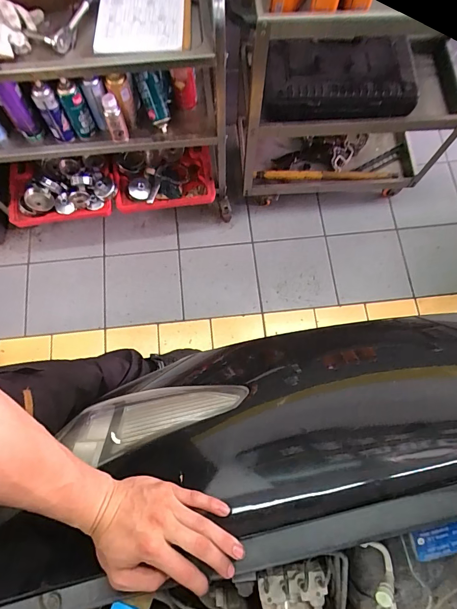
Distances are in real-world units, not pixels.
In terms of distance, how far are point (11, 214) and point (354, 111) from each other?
3.935ft

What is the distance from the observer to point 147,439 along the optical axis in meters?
0.54

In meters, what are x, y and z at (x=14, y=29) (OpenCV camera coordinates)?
(-0.505, -0.650, 0.872)

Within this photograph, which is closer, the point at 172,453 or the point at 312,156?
the point at 172,453

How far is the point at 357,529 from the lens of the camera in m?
0.42

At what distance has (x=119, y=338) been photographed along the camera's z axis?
1.44 meters

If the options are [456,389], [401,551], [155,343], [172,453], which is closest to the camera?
[401,551]

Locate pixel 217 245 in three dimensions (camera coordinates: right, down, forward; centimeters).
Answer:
(-4.9, -25.2, 156.7)

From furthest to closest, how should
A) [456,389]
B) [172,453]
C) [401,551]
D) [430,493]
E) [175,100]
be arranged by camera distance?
[175,100] → [172,453] → [456,389] → [401,551] → [430,493]

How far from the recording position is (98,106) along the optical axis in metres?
1.08

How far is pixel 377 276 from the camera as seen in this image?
1.51m

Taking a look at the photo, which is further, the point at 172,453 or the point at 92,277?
the point at 92,277

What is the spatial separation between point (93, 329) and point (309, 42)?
1.22 meters

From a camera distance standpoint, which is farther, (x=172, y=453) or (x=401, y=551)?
(x=172, y=453)

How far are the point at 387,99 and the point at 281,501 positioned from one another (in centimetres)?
116.2

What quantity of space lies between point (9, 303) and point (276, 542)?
4.751ft

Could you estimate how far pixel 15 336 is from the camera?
4.776 ft

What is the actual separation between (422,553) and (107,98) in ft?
4.06

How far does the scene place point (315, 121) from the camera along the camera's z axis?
3.900ft

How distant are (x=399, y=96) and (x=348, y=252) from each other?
0.60 m

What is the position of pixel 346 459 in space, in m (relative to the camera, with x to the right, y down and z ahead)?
(0.183, 0.240, 0.572)

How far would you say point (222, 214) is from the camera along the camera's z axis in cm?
150.7

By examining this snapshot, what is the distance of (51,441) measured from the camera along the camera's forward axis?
37.9 centimetres
